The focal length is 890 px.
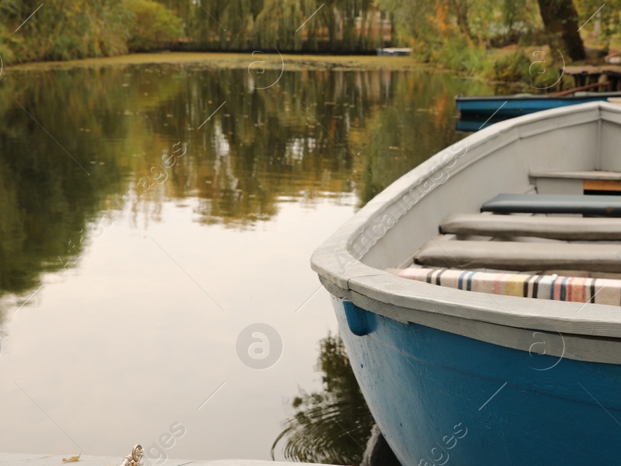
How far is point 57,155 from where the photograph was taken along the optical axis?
11028mm

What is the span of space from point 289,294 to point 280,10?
80.7ft

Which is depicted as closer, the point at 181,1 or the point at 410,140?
the point at 410,140

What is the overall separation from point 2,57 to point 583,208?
2626cm

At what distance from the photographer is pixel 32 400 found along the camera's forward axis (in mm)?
4062

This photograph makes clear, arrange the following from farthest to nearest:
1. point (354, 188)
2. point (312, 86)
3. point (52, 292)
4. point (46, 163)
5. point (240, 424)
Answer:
point (312, 86) > point (46, 163) > point (354, 188) > point (52, 292) > point (240, 424)

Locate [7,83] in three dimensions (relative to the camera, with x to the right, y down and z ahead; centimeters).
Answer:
(-782, -388, 2384)

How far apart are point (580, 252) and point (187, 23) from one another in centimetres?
3614

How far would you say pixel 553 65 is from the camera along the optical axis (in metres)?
19.3

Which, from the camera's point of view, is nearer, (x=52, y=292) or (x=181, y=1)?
(x=52, y=292)

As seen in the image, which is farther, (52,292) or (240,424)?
(52,292)

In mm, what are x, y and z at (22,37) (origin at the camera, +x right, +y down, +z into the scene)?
(-9238, -6326, 29584)

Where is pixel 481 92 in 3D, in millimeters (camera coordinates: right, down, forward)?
(3765, -3099, 19227)

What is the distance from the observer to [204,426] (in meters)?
3.78

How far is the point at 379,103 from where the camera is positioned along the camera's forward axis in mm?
17553

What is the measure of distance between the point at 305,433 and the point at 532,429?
1.70 meters

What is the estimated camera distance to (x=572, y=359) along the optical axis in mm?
1992

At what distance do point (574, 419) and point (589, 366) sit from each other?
18cm

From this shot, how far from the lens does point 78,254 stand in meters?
6.34

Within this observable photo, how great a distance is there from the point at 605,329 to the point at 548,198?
8.19 ft

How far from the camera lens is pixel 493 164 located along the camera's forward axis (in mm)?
4689

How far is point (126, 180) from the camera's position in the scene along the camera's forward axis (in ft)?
30.2

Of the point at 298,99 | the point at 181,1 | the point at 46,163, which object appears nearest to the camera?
the point at 46,163
